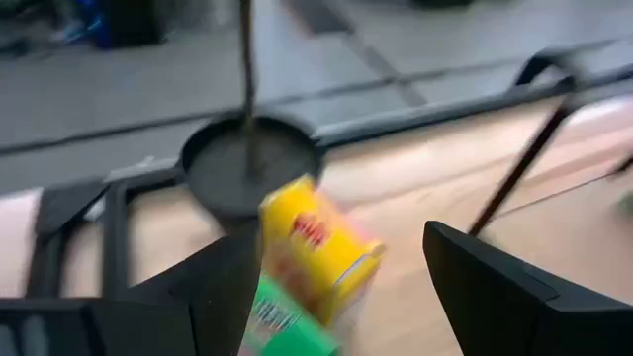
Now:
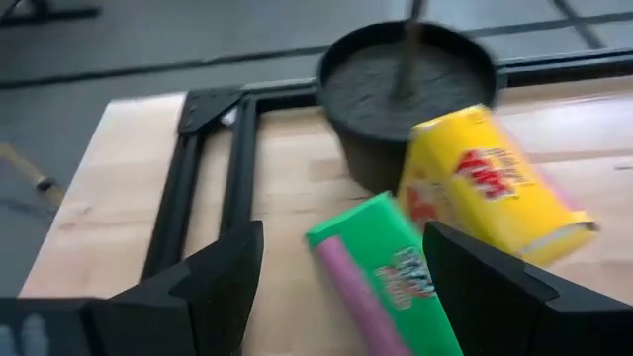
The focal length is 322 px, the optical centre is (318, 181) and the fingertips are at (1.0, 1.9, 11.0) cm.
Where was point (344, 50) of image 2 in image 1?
[198, 144]
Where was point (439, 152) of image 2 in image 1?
[281, 218]
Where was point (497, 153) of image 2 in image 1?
[317, 212]
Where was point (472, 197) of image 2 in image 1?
[306, 247]
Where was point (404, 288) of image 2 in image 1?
[263, 328]
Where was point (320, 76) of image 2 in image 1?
[183, 164]
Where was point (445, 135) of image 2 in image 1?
[284, 204]
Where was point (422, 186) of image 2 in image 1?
[277, 244]
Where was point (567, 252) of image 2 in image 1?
[369, 276]
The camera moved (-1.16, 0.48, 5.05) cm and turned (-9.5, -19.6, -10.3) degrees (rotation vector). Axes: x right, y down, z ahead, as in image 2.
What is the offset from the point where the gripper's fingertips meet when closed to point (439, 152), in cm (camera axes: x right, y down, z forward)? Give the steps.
In image 1: (281, 218)
Lens distortion: small
Without the rotation = (281, 218) rotated by (9.5, 19.6, 10.3) degrees = (391, 167)
Shift in x = 391 - 439 = -48 px
Pixels from centre = 391 - 318 = 73 px
Depth = (focal length * move right - pixels from centre * move ahead) / shift = (322 * (-1.16) - 73 * 5.05) / (-48) = (-373.52 - 368.65) / (-48) = -742.17 / (-48) = 15.5 cm
Right of the camera = (x - centre x) * depth / focal length = (439 - 318) * 15.5 / 322 = 5.8 cm
Down from the camera = (y - centre y) * depth / focal length = (152 - 181) * 15.5 / 322 = -1.4 cm
From the fingertips = (right, down, depth) - fingertips = (5.8, -1.4, 15.5) - (1.0, 1.9, 11.0) = (4.8, -3.3, 4.5) cm
If I closed now, would that point be between the fingertips? no
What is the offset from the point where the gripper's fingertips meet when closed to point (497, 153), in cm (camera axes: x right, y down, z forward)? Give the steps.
In image 1: (317, 212)
Lens distortion: small
Without the rotation = (317, 212) rotated by (9.5, 19.6, 10.3) degrees = (430, 168)
Shift in x = 430 - 497 = -67 px
Pixels from centre = 430 - 318 = 112 px
Depth = (focal length * move right - pixels from centre * move ahead) / shift = (322 * (-1.16) - 112 * 5.05) / (-67) = (-373.52 - 565.6) / (-67) = -939.12 / (-67) = 14.0 cm
Right of the camera = (x - centre x) * depth / focal length = (497 - 318) * 14.0 / 322 = 7.8 cm
Down from the camera = (y - centre y) * depth / focal length = (153 - 181) * 14.0 / 322 = -1.2 cm
From the fingertips = (right, down, depth) - fingertips = (7.8, -1.2, 14.0) - (1.0, 1.9, 11.0) = (6.8, -3.1, 3.0) cm
If I closed now, would that point be between the fingertips? no
